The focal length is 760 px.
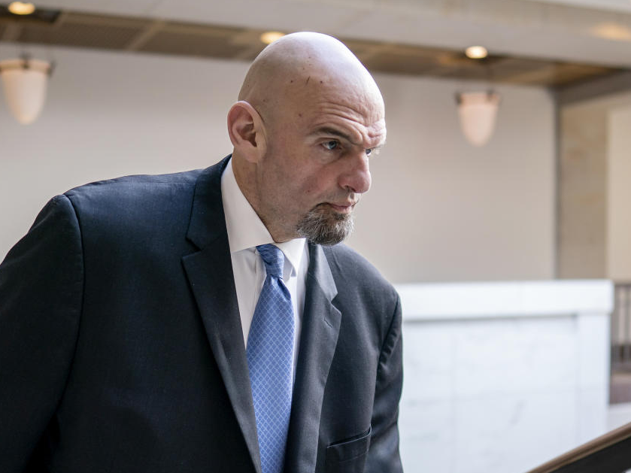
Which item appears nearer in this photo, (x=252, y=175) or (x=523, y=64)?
(x=252, y=175)

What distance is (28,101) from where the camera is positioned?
23.0 feet

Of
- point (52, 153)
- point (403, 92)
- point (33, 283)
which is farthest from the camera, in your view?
point (403, 92)

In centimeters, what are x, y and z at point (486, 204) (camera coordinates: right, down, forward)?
(241, -45, 1081)

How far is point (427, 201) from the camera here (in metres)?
10.4

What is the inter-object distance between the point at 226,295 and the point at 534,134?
10427 millimetres

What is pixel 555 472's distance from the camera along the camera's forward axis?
1250 millimetres

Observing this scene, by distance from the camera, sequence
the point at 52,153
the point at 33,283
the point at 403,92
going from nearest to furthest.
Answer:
the point at 33,283
the point at 52,153
the point at 403,92

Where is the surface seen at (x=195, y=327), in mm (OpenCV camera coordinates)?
(-211, 159, 1331)

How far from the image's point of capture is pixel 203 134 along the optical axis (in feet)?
30.5

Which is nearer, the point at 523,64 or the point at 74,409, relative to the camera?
the point at 74,409

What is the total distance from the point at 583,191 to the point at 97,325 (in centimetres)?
1059

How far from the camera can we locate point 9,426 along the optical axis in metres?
1.25

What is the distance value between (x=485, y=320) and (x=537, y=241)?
5.69 meters

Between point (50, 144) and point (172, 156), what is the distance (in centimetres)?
140

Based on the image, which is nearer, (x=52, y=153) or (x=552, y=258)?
(x=52, y=153)

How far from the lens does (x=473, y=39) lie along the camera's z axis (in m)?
7.16

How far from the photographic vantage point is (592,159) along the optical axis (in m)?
11.0

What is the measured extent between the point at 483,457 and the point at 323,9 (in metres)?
3.74

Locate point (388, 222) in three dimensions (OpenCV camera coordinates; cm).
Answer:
(97, -19, 1021)

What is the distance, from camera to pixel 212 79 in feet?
30.7

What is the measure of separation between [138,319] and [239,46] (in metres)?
7.69

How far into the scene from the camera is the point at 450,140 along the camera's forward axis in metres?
10.6
